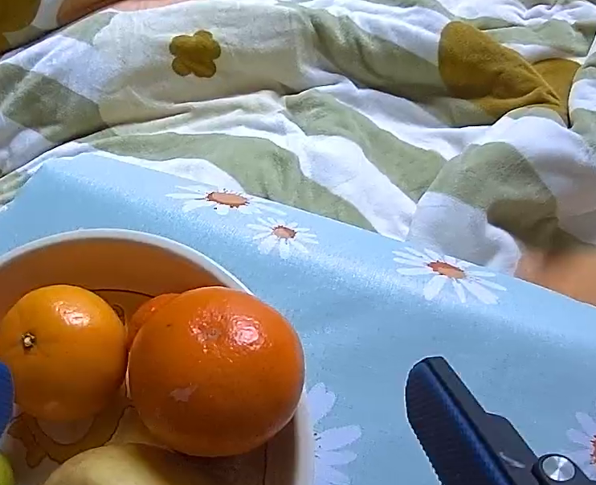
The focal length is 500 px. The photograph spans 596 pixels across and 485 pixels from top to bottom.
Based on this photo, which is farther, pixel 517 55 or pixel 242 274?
pixel 517 55

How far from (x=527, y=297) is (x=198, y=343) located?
0.177 metres

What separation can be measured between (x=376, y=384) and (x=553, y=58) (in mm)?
581

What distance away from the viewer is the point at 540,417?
0.196 meters

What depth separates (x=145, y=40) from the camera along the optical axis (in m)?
0.571

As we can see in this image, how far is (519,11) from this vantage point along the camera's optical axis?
0.641 m

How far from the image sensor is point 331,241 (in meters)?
0.258

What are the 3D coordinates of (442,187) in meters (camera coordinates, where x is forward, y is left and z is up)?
(0.406, -0.123, 0.045)

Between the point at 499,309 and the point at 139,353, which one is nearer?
the point at 139,353

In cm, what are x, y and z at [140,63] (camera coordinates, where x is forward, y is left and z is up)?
(56.7, 19.2, 22.5)

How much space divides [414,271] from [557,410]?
3.96 inches

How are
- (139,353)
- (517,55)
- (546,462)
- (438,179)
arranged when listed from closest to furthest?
(546,462) < (139,353) < (438,179) < (517,55)

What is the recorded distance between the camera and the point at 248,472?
176 millimetres

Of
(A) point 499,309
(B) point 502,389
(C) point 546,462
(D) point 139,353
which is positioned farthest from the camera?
(A) point 499,309

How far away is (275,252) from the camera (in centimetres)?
25.0

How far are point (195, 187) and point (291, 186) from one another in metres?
0.155

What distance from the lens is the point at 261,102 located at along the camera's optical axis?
0.558 meters

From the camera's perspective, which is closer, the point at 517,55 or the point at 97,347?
the point at 97,347

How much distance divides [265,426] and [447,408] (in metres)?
0.067

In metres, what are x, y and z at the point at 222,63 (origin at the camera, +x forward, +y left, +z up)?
(0.571, 0.088, 0.219)

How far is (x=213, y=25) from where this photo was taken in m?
0.575

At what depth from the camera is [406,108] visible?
0.548 metres

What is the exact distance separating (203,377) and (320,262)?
0.118m
